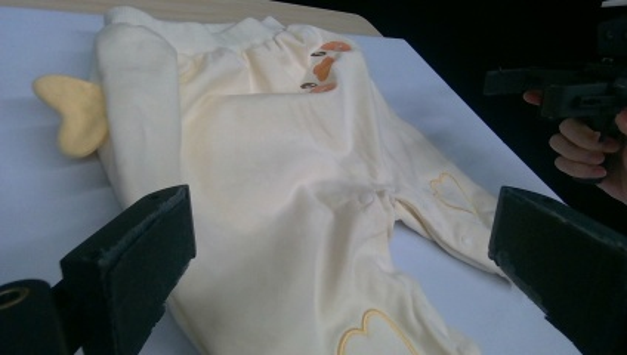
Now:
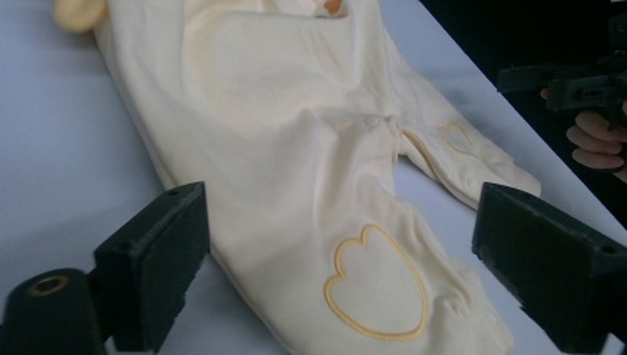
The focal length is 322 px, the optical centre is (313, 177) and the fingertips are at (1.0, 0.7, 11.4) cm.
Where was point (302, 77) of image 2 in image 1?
[296, 154]
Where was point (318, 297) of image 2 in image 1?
out of view
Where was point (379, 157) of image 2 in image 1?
[375, 235]
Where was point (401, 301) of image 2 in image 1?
out of view
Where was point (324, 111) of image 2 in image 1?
[319, 186]
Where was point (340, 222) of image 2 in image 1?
[342, 312]
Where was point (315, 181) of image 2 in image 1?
[315, 272]
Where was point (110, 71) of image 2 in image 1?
[111, 183]
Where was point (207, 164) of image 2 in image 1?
[202, 272]
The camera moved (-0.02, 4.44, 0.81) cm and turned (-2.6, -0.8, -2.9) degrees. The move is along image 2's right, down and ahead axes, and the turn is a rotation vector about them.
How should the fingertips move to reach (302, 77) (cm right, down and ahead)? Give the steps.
In image 1: (296, 154)
Lens distortion: small
With the camera's turn undone = (296, 154) rotated by (2.6, 0.8, 2.9) degrees = (302, 139)
Disparity in y = 139 - 77 = 62 px
Pixels from centre = 139 - 177 = -38 px
Depth = (focal length * move down - pixels from centre * move ahead) / disparity = (322 * 4.44 - (-38) * 0.81) / 62 = (1429.68 - (-30.78)) / 62 = 1460.46 / 62 = 23.6 cm
Right of the camera = (x - centre x) * depth / focal length = (302 - 313) * 23.6 / 322 = -0.8 cm
Down from the camera = (y - centre y) * depth / focal length = (77 - 177) * 23.6 / 322 = -7.3 cm
From the fingertips = (right, down, depth) - fingertips = (-0.8, -7.3, 23.6) - (1.0, 0.7, 11.4) = (-1.8, -8.0, 12.2) cm
Would closing now pinch that exact spot? no
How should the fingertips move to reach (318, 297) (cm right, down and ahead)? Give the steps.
In image 1: out of view, so can't triangulate
Depth by eye ≈ 14.0 cm
Right of the camera = (x - centre x) * depth / focal length = (318 - 313) * 14.0 / 322 = 0.2 cm
Down from the camera = (y - centre y) * depth / focal length = (297 - 177) * 14.0 / 322 = 5.2 cm
From the fingertips = (right, down, depth) - fingertips = (0.2, 5.2, 14.0) - (1.0, 0.7, 11.4) = (-0.8, 4.5, 2.6) cm
Would closing now pinch that exact spot? no
